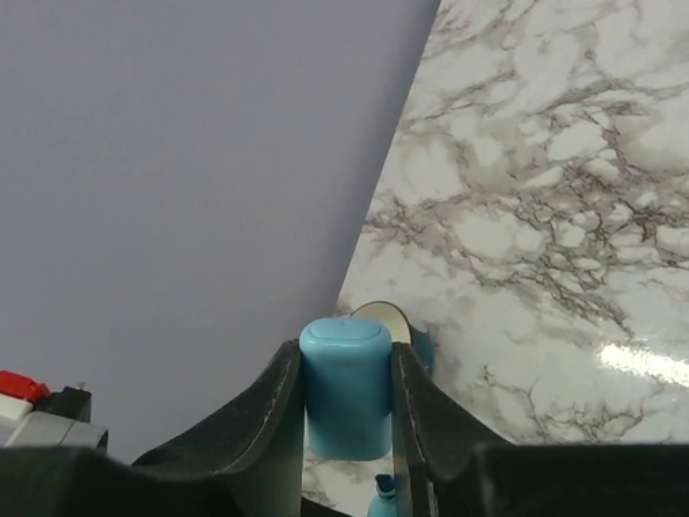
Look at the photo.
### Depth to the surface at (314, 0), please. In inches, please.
25.8 inches.

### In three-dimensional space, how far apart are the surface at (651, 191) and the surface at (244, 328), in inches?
18.4 inches.

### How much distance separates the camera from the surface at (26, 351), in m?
0.524 metres.

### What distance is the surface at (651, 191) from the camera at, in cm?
43.5 centimetres.

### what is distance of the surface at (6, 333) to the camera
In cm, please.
51.2 centimetres.

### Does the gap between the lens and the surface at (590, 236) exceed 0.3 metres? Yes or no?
Yes.

